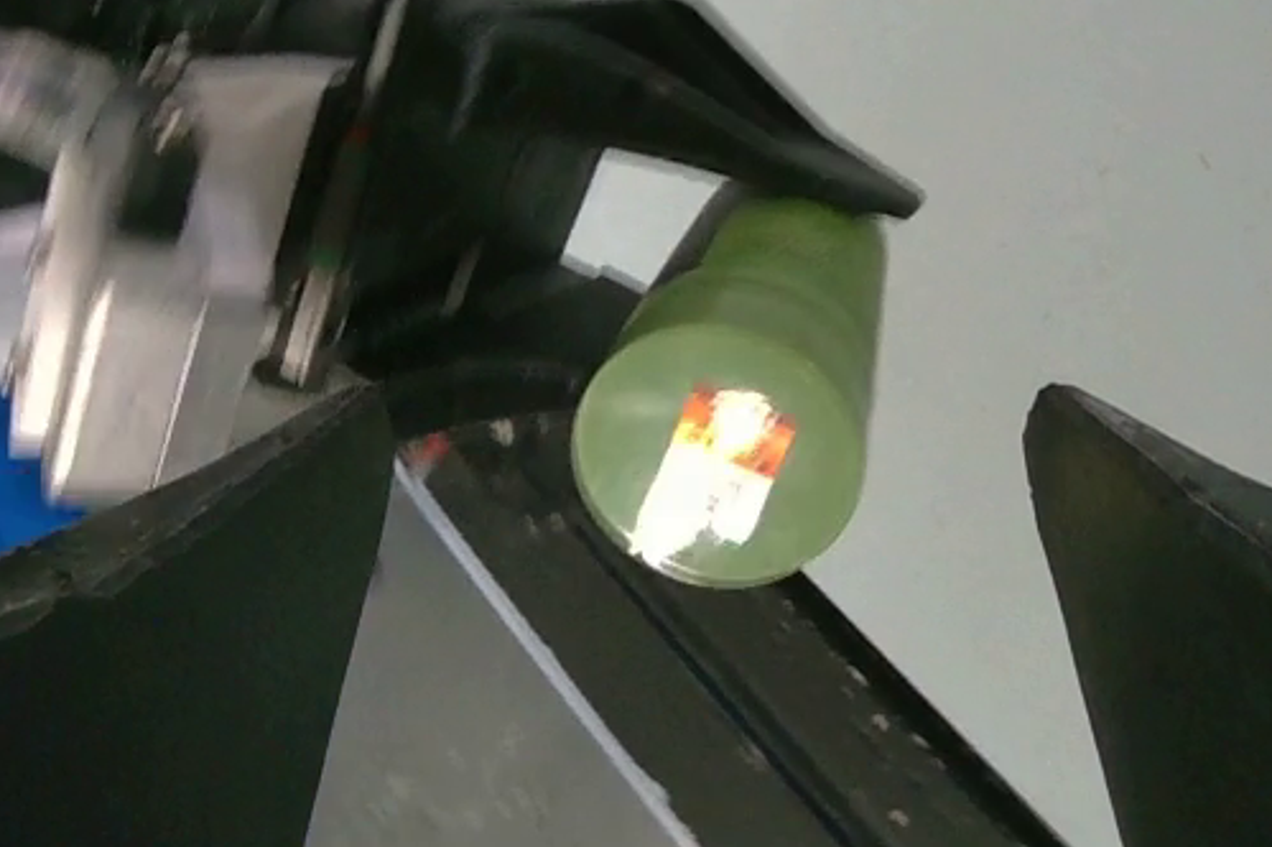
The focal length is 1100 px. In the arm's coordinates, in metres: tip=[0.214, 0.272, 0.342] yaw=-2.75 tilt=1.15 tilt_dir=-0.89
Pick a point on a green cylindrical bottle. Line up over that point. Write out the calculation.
Green cylindrical bottle: pixel (722, 417)
Spot straight below the gripper: (807, 411)
Gap right in the picture ≈ -0.013 m
Gap up in the picture ≈ -0.001 m
Picture right, in the arm's axes = (cos(yaw), sin(yaw)) = (cos(-2.75), sin(-2.75)) = (-0.924, -0.382)
Picture up, in the arm's axes = (-sin(yaw), cos(yaw)) = (0.382, -0.924)
Move = gap right * picture right + gap up * picture up = -0.013 * (-0.924, -0.382) + (-0.001) * (0.382, -0.924) = (0.012, 0.006) m
Target = tip + move = (0.214, 0.272) + (0.012, 0.006) = (0.226, 0.278) m
Length of the move = sqrt(0.012^2 + 0.006^2) = 0.013 m
Already lined up (within 0.02 m)? 0.013 < 0.02, so yes
